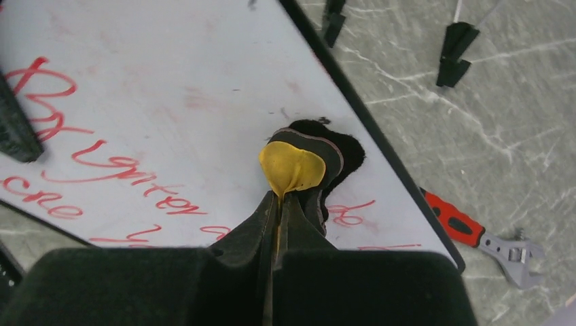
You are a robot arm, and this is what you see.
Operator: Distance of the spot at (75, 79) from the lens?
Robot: About 12.5 cm.
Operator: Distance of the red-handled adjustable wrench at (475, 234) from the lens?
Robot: About 35.4 cm.
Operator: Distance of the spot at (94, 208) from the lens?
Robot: About 17.9 cm.
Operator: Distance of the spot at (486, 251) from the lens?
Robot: About 36.8 cm.
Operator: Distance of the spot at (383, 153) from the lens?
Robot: About 14.9 cm.
